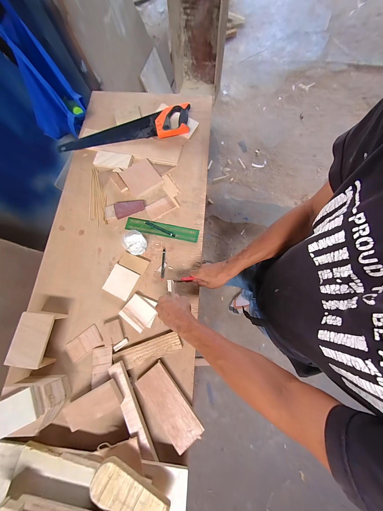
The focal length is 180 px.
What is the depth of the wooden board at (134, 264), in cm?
57.8
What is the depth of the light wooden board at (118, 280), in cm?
56.6
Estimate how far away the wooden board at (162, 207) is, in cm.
62.9
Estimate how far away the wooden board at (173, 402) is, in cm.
46.5
